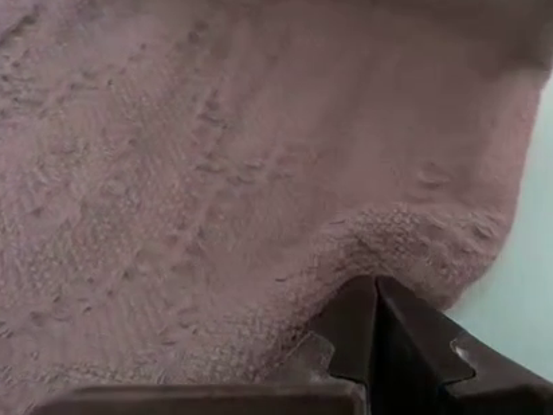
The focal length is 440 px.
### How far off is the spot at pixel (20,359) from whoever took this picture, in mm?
Maybe 119 mm.

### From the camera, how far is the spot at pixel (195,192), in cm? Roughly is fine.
Around 14 cm.

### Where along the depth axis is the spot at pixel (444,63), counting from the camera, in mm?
It's 155 mm away.

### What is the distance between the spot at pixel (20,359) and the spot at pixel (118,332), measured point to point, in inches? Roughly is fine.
It's about 1 in.

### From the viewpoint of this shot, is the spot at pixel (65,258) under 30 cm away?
yes

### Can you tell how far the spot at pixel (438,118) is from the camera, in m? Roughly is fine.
The camera is 0.14 m from the spot at pixel (438,118).

